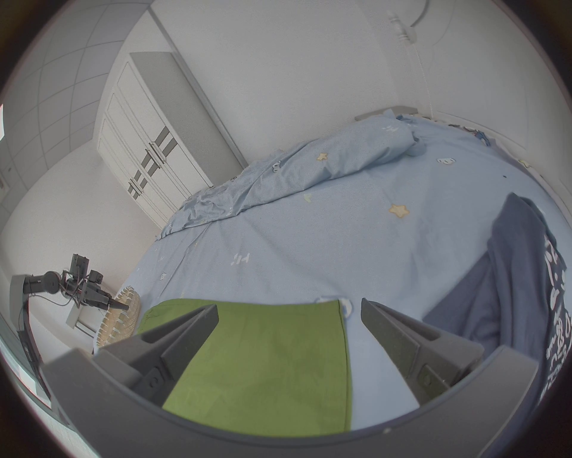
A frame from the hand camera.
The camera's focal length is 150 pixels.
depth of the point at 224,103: 114 cm
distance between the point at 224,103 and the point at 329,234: 161 cm
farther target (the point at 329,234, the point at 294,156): The point at 294,156
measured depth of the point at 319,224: 30 cm
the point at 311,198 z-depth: 39 cm
